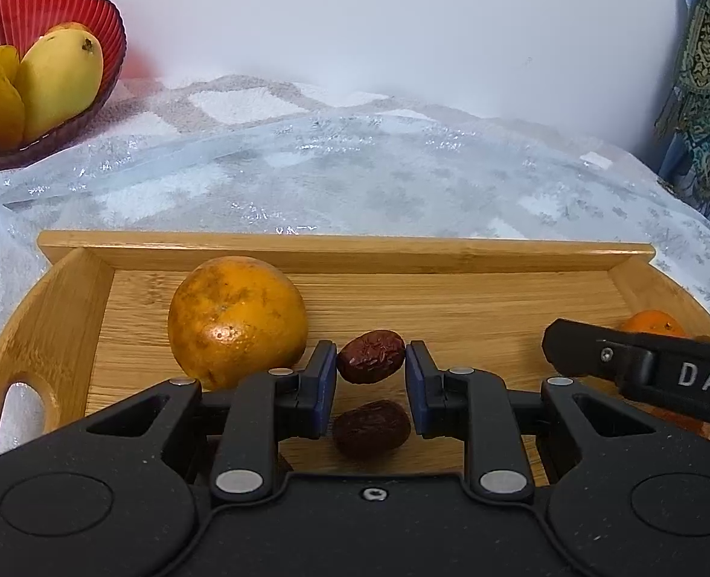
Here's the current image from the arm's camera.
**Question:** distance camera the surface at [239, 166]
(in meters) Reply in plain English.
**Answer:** Roughly 0.311 m.

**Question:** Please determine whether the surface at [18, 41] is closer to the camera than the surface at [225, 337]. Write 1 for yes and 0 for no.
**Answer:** 0

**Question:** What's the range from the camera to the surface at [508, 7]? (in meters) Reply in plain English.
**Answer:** Somewhere near 0.441 m.

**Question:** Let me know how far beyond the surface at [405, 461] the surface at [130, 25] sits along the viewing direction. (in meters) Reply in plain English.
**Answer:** 0.231 m more distance.

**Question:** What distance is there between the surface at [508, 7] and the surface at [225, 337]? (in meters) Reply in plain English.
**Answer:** I get 0.510 m.

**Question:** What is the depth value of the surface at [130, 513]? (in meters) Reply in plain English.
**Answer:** 0.052 m, roughly.

